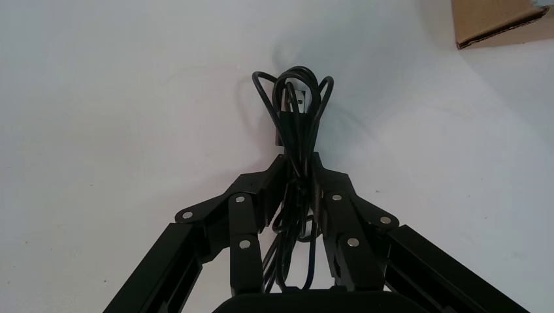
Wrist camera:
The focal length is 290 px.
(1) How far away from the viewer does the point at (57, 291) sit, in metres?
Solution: 0.150 metres.
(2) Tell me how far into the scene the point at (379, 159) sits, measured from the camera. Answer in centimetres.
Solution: 18.4 centimetres.
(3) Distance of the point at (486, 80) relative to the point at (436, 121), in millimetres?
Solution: 50 millimetres.
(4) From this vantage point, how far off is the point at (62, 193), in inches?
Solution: 5.7 inches.
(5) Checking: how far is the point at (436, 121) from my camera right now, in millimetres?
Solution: 191 millimetres.
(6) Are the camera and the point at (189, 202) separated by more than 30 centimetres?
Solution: No.
